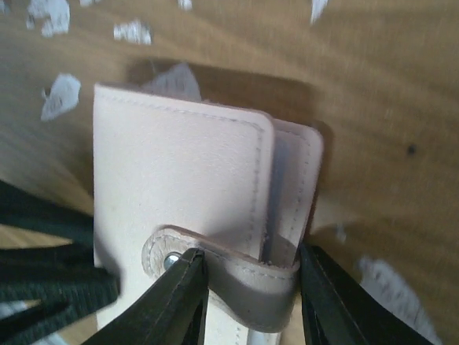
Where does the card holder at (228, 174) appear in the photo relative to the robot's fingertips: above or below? above
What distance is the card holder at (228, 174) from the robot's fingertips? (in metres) 0.031
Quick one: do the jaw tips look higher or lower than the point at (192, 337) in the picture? higher
